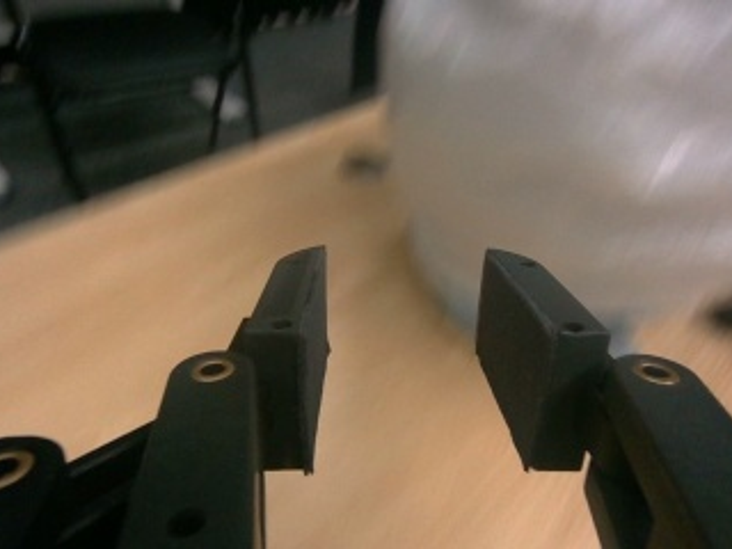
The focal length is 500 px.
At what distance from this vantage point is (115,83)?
3.111ft

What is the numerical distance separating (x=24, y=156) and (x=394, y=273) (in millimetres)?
1503

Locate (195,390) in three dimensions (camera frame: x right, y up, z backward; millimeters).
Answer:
(-23, -16, -68)

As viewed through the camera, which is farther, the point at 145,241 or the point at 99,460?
the point at 145,241

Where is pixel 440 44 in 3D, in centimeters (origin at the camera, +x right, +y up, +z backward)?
(3.2, 9.8, -21.1)

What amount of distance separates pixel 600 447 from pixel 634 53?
0.506ft

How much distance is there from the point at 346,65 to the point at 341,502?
6.863 feet

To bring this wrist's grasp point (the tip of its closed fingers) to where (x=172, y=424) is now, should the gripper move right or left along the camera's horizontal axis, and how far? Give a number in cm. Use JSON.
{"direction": "left", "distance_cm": 3.2}

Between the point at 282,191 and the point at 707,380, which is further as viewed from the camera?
the point at 282,191

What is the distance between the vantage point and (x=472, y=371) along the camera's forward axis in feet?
1.063

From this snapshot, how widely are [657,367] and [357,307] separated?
28.5 centimetres

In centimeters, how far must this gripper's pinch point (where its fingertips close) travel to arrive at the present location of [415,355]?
22.1

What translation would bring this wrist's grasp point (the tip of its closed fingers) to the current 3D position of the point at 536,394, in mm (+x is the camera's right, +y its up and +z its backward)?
(20, -12, 32)

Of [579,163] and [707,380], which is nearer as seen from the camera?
[579,163]

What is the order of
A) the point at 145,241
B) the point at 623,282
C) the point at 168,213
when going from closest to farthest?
the point at 623,282, the point at 145,241, the point at 168,213

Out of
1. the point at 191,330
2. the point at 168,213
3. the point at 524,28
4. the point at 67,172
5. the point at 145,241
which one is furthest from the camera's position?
the point at 67,172

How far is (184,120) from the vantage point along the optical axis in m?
1.637

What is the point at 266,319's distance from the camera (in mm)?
79

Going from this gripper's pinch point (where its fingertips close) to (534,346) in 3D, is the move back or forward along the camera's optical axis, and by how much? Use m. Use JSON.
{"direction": "back", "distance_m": 0.032}

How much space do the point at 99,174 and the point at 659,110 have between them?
58.68 inches

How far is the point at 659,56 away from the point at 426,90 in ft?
0.299

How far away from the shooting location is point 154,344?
1.026ft

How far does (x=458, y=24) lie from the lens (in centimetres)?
20.6

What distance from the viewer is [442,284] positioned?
1.057 feet

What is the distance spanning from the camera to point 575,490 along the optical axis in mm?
275

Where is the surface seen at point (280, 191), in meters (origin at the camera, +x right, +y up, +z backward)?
(-0.076, 0.074, -0.439)

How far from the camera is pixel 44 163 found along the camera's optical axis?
1415 millimetres
